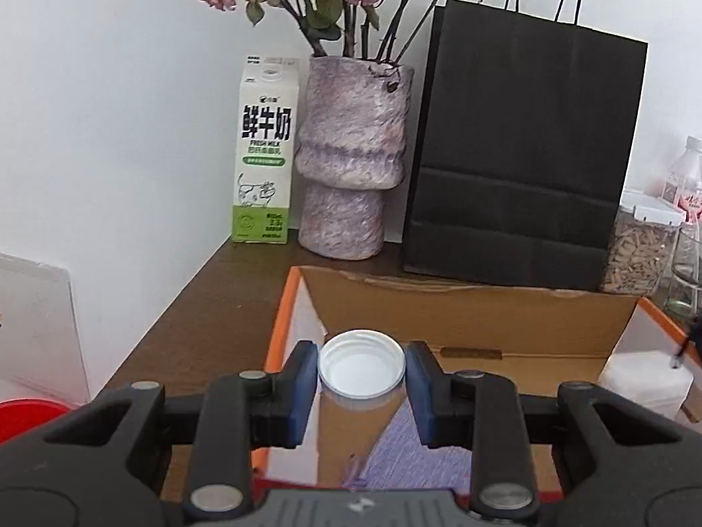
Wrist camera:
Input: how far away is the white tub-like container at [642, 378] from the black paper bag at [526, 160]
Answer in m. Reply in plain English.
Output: The distance of the black paper bag at [526, 160] from the white tub-like container at [642, 378] is about 0.331 meters.
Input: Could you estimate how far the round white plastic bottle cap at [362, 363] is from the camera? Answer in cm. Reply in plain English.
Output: In this image, the depth of the round white plastic bottle cap at [362, 363] is roughly 15.2 centimeters.
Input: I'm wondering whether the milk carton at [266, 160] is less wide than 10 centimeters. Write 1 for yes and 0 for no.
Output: 1
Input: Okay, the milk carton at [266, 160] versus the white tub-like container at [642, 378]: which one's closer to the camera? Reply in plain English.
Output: Between the milk carton at [266, 160] and the white tub-like container at [642, 378], the lens is nearest to the white tub-like container.
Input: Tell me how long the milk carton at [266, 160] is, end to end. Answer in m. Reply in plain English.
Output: At full length, the milk carton at [266, 160] measures close to 0.233 meters.
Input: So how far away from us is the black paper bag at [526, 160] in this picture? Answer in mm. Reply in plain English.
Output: Measured from the camera, the black paper bag at [526, 160] is 551 millimeters away.
